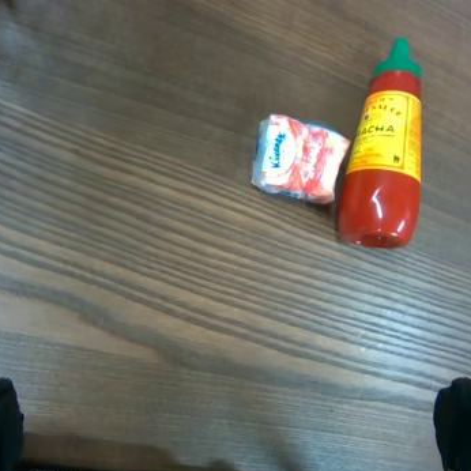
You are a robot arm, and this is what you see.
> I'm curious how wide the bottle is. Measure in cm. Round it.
A gripper closing on the bottle needs an opening of about 5 centimetres.
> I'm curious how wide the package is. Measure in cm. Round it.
A gripper closing on the package needs an opening of about 7 centimetres.
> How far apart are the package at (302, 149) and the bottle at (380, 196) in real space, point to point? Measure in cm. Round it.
In the real scene, the package at (302, 149) and the bottle at (380, 196) are separated by 7 centimetres, point to point.
